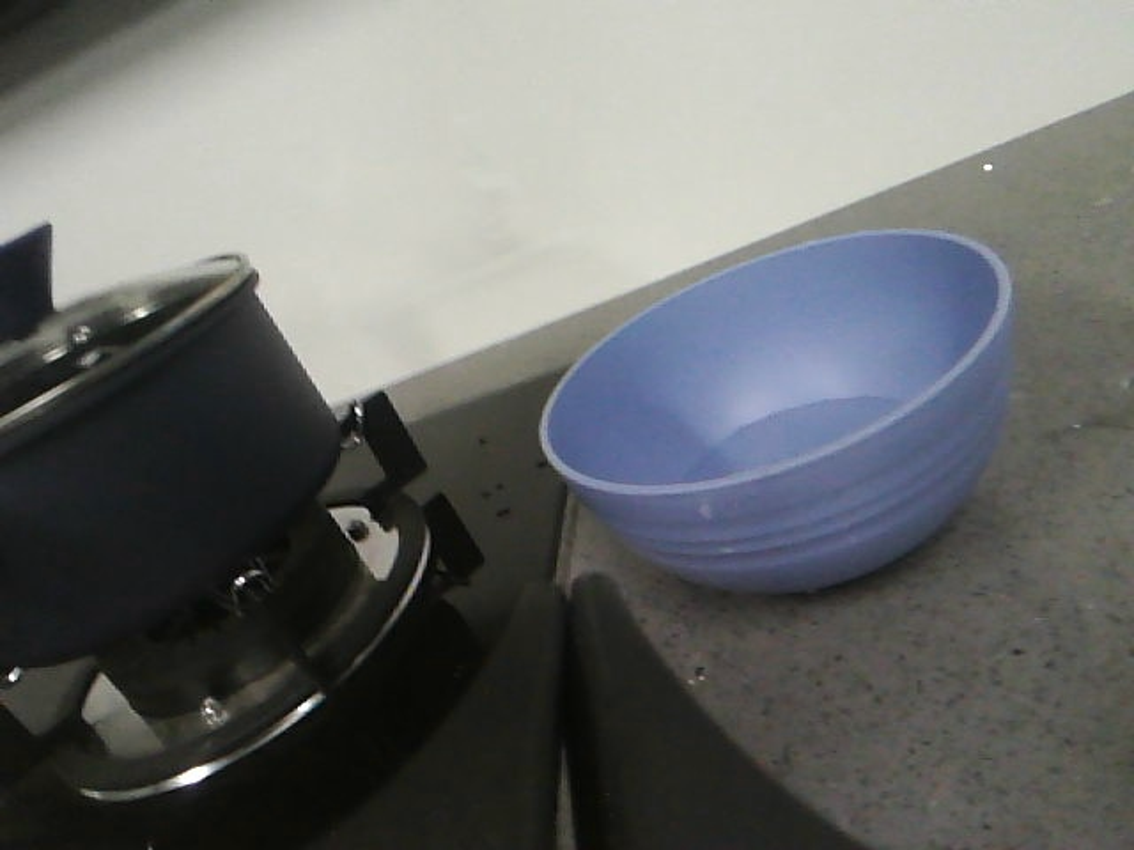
width of the blue bowl near x=773, y=432 ... 12 cm.
distance from camera to the blue bowl near x=773, y=432 ... 34 cm.
